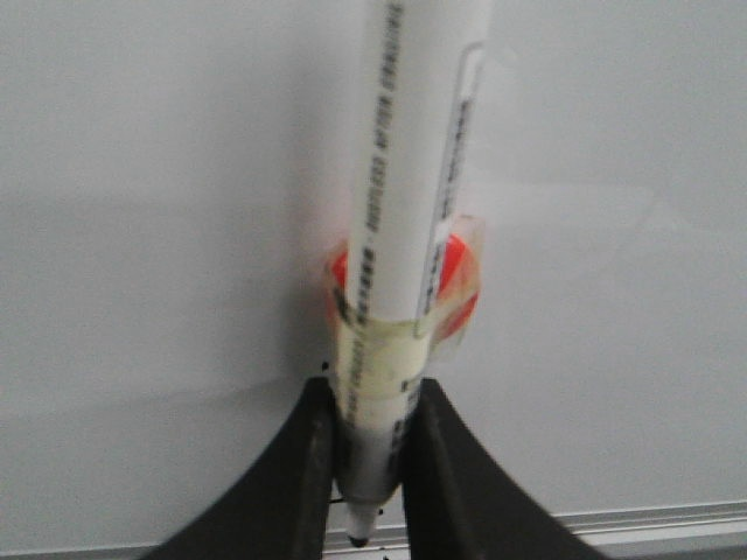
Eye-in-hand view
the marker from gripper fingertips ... 3.0 inches
